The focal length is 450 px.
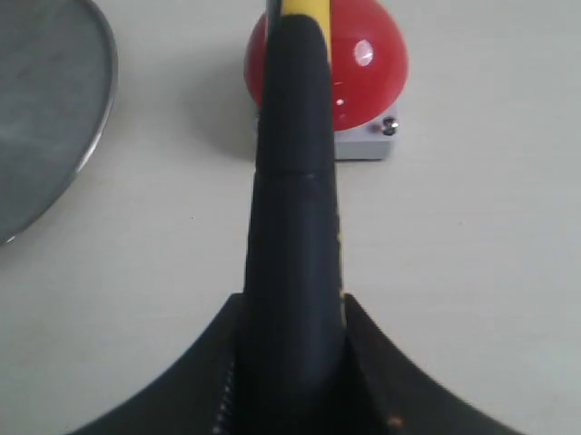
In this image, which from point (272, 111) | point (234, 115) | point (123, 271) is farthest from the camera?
point (234, 115)

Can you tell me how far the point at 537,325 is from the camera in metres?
0.230

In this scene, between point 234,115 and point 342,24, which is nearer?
point 342,24

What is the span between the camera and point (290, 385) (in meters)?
0.076

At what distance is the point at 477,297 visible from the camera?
0.786ft

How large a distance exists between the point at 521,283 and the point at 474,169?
0.231 feet

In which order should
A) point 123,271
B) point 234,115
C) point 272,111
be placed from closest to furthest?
point 272,111
point 123,271
point 234,115

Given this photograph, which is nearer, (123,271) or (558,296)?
(558,296)

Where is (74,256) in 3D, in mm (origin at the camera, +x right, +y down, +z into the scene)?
(-133, 36, 279)

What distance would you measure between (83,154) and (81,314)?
10.3 cm

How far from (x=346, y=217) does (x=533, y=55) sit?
0.169 m

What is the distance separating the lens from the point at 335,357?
82 millimetres

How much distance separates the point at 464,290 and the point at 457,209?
4.7 cm

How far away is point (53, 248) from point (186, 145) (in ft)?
0.346

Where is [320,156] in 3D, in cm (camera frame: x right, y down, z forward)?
(0.7, -0.9, 9.9)

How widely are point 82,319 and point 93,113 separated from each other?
0.462 ft

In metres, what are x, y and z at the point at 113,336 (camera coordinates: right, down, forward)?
(-0.100, 0.078, 0.255)

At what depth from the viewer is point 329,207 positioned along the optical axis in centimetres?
9.5

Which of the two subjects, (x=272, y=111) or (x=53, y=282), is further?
(x=53, y=282)

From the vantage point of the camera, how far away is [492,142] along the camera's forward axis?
27.7 centimetres

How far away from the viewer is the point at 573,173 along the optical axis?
261 mm

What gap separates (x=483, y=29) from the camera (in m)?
0.314

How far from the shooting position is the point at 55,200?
0.908 feet
